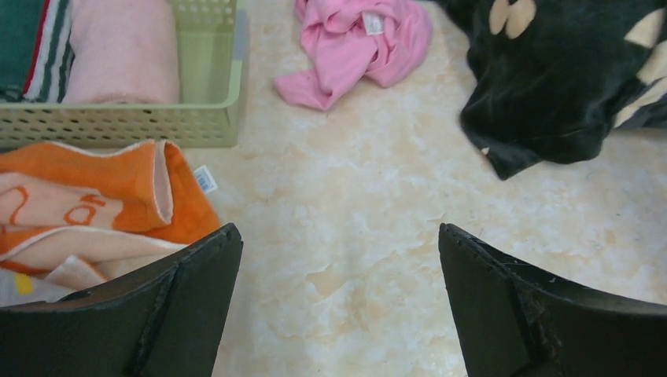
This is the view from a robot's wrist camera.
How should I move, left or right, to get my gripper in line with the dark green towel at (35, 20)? left
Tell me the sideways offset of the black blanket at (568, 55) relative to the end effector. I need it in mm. right by 253 mm
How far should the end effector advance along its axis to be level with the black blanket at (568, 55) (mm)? 272 mm
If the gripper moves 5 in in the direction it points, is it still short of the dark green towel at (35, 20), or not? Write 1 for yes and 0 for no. 1
